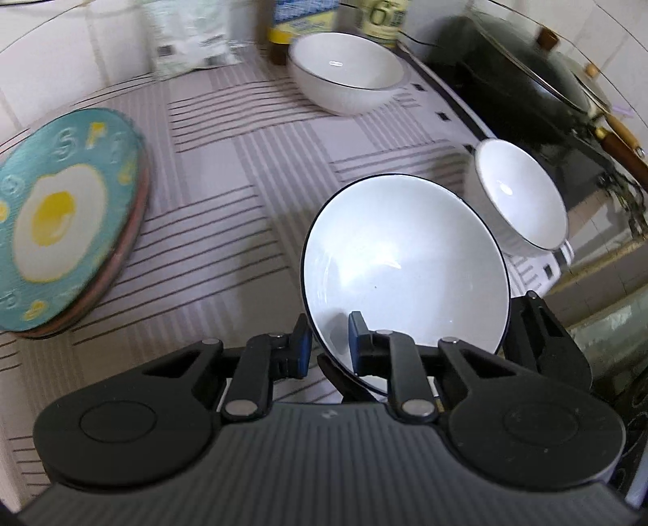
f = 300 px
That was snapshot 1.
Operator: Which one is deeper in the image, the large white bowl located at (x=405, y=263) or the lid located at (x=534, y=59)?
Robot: the lid
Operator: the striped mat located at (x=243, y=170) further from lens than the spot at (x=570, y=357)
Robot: yep
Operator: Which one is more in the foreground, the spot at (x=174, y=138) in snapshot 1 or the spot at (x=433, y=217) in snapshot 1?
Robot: the spot at (x=433, y=217) in snapshot 1
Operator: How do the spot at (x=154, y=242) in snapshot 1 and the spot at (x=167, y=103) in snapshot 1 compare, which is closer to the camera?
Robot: the spot at (x=154, y=242) in snapshot 1
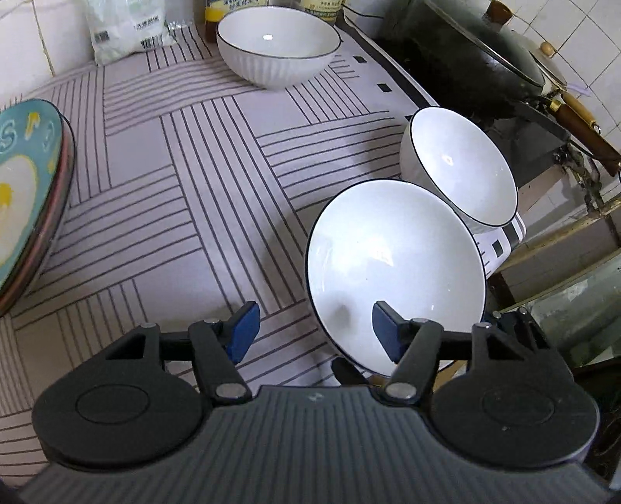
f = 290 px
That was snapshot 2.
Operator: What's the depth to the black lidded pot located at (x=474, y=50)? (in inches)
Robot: roughly 10.8 inches
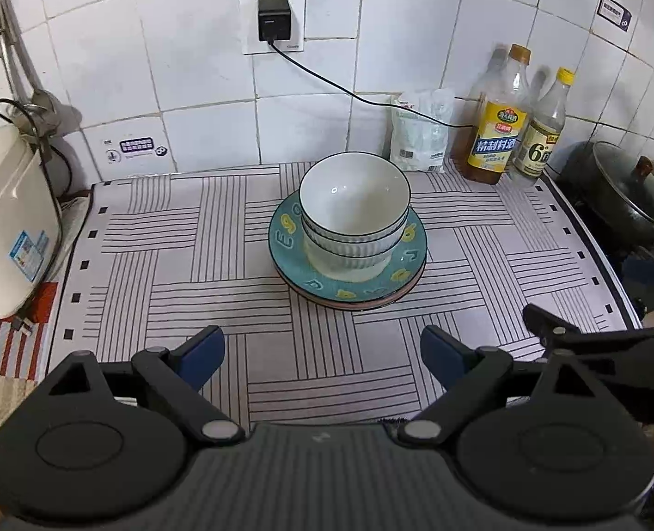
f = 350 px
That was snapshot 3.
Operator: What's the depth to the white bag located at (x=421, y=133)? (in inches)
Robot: roughly 20.0 inches
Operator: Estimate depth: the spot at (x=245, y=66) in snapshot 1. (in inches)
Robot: roughly 12.2 inches
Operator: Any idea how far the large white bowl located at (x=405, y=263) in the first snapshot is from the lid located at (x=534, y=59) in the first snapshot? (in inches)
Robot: roughly 16.5 inches
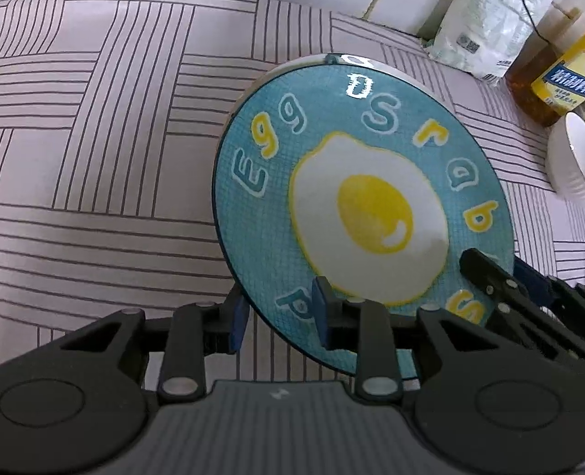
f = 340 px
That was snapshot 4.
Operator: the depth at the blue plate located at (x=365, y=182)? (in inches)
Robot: roughly 8.2 inches
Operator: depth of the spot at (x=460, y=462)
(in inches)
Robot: roughly 1.7 inches
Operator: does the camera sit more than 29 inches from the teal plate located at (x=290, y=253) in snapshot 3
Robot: nope
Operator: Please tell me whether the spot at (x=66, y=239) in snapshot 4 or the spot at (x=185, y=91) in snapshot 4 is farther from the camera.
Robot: the spot at (x=185, y=91) in snapshot 4
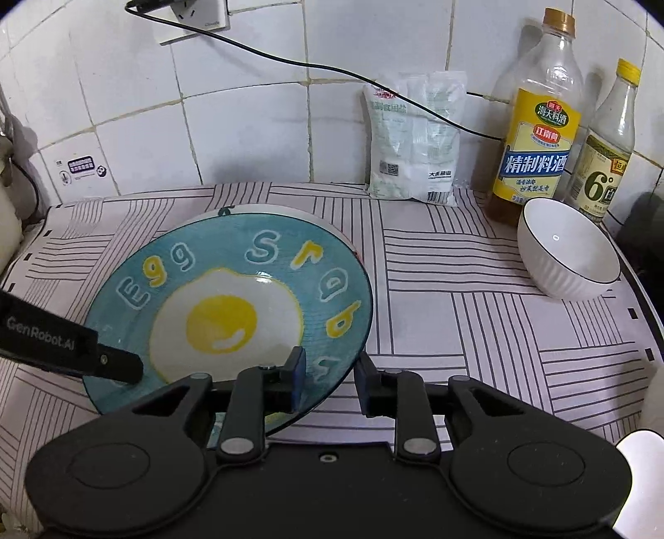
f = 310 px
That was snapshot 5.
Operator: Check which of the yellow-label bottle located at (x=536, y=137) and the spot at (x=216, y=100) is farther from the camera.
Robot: the spot at (x=216, y=100)
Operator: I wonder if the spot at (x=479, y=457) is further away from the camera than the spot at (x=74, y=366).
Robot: nope
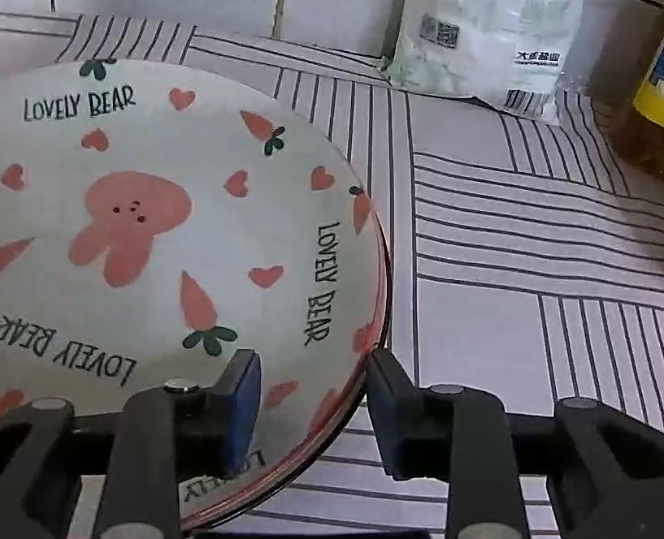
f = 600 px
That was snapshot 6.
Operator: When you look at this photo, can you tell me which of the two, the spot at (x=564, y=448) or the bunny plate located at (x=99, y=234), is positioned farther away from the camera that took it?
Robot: the bunny plate located at (x=99, y=234)
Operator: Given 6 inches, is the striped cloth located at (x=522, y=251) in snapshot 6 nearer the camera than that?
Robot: nope
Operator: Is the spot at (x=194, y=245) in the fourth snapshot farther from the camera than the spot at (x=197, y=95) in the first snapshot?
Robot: nope
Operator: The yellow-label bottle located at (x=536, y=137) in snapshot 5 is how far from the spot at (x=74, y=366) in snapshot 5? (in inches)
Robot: roughly 15.8 inches
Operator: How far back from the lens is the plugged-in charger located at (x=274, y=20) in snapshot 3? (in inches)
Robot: roughly 12.3 inches
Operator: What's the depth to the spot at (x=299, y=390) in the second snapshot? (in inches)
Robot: roughly 2.4 inches
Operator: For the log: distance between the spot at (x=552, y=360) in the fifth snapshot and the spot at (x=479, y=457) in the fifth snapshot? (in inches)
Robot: roughly 9.1 inches
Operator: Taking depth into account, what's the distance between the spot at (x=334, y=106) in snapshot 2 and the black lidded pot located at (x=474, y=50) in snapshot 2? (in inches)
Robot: roughly 8.5 inches
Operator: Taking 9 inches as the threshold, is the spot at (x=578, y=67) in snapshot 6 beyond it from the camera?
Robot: yep
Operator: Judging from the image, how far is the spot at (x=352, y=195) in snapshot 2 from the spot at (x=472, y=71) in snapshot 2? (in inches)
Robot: roughly 12.4 inches
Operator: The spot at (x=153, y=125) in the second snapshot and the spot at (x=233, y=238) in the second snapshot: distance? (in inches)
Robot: roughly 5.3 inches
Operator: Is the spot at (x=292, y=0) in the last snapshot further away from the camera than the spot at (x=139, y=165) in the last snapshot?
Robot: yep
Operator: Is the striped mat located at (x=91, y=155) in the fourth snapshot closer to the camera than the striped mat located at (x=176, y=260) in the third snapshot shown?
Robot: yep
